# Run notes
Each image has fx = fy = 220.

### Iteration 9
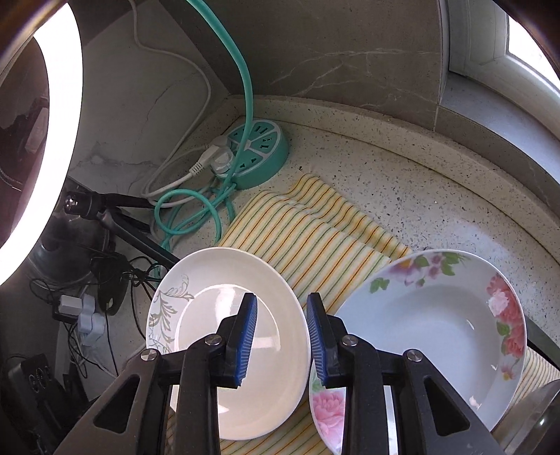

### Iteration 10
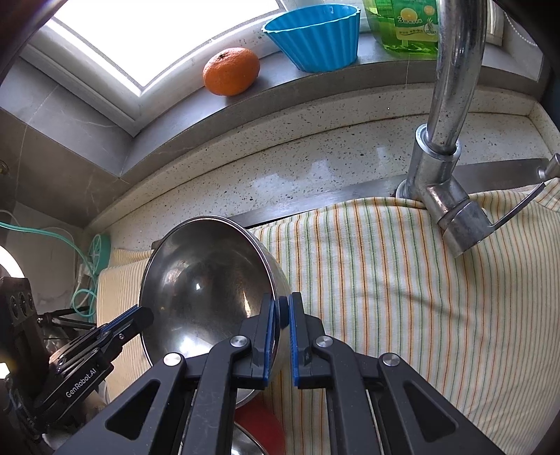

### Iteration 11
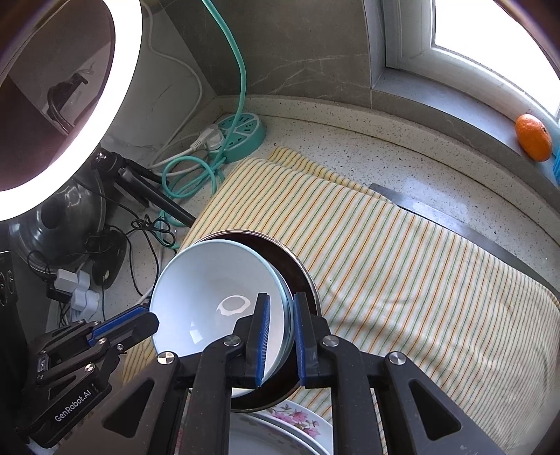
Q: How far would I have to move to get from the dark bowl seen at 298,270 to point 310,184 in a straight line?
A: About 5.9 inches.
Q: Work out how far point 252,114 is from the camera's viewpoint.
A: About 14.3 inches.
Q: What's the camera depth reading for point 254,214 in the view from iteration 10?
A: About 10.5 inches.
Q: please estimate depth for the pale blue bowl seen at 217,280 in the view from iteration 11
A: About 6.2 inches.
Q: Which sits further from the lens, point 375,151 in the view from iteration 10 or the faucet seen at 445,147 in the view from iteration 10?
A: Point 375,151 in the view from iteration 10.
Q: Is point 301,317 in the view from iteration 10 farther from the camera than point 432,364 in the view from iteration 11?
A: Nope.
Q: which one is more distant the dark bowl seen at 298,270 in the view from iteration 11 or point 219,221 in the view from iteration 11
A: Point 219,221 in the view from iteration 11.
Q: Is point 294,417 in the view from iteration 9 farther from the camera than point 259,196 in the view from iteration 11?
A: Nope.
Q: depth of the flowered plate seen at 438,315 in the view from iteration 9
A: About 5.2 inches.
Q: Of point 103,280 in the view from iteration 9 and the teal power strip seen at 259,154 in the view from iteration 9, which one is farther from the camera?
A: Point 103,280 in the view from iteration 9.
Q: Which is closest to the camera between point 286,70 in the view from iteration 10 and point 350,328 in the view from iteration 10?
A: Point 350,328 in the view from iteration 10.
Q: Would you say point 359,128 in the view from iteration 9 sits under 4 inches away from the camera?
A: Nope.
